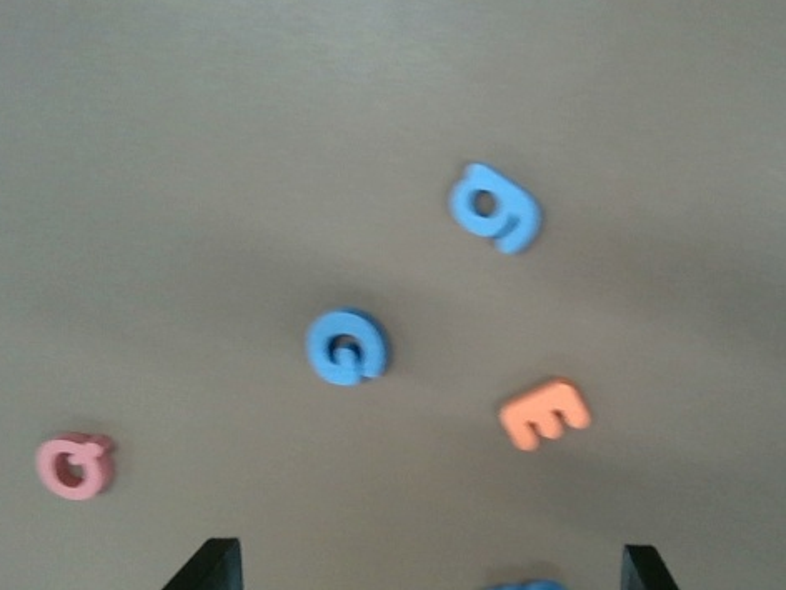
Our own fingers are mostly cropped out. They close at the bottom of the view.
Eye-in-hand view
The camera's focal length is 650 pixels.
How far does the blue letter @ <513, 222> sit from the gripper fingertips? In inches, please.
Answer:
5.3 in
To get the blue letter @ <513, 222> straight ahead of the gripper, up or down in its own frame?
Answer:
up
